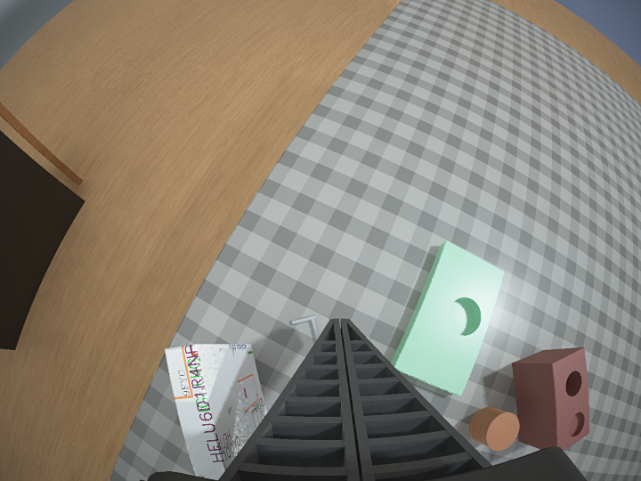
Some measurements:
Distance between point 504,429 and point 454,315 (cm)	9.2
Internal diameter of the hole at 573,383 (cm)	1.8
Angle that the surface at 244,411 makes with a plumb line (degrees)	0
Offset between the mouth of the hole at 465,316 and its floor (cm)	1.1
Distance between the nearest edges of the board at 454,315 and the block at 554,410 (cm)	3.9
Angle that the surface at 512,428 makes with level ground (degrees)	0
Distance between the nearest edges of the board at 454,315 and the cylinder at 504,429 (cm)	2.6
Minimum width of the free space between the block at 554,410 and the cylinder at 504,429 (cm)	1.7
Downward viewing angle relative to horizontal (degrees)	71
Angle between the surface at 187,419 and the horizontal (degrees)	0
